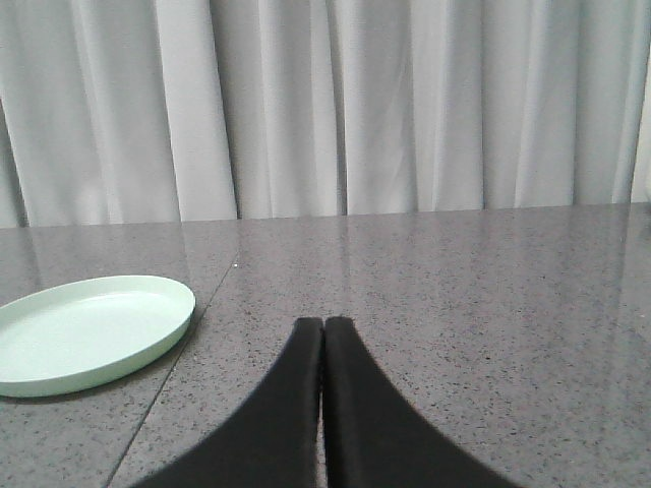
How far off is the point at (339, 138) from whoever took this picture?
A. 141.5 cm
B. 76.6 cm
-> B
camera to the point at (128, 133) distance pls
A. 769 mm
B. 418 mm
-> A
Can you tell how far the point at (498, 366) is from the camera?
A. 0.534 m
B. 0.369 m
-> B
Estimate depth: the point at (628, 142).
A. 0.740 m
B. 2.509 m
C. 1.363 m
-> A
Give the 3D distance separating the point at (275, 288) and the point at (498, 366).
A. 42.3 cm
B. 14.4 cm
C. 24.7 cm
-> C
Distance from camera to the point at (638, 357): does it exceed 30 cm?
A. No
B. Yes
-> B
